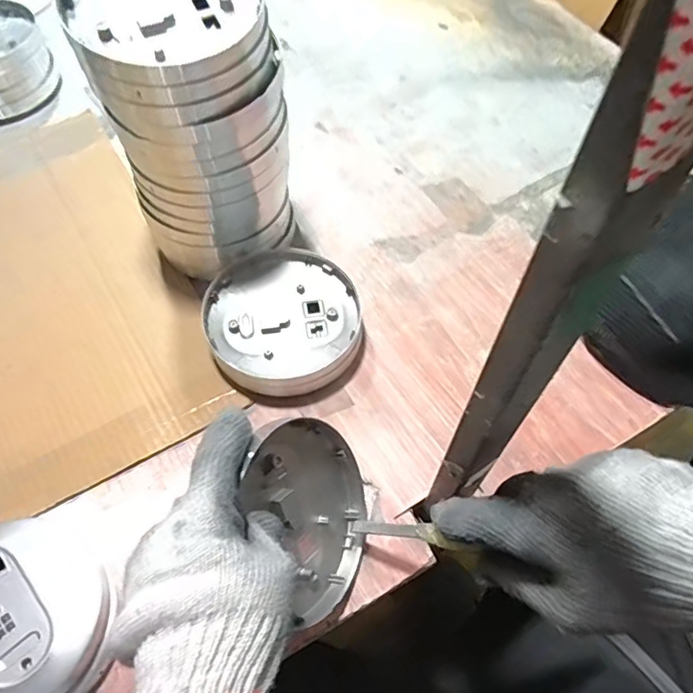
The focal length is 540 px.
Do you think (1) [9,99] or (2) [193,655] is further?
(1) [9,99]

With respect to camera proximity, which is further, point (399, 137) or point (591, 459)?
point (399, 137)

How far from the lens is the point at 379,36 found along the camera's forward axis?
0.76 meters

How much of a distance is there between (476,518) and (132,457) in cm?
28.6

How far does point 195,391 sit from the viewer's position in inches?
18.30

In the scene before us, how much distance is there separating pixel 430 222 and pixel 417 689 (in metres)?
0.53

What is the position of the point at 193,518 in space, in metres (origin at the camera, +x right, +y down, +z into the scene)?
(-0.076, 0.088, 0.257)

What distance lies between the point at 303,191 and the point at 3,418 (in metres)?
0.36

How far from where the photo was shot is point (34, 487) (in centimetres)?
40.9

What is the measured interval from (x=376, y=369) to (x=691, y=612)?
30.1 cm

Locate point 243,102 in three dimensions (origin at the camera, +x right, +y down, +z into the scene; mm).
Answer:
(-77, -174, 437)

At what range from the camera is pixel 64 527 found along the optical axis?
384 millimetres

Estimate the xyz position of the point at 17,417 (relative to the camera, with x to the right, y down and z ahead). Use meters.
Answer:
(-0.280, 0.064, 0.448)

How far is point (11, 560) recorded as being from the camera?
0.35 metres

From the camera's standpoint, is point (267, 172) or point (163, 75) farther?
point (267, 172)

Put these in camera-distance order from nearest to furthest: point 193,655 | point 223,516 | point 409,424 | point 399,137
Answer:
point 193,655 < point 223,516 < point 409,424 < point 399,137

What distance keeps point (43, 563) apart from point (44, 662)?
68mm

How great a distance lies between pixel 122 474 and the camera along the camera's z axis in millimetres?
425

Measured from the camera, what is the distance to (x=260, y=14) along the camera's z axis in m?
0.42

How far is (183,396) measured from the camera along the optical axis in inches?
18.23

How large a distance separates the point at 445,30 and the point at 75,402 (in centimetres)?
64.0

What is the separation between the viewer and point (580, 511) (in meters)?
0.26

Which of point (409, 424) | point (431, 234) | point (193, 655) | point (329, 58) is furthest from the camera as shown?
point (329, 58)
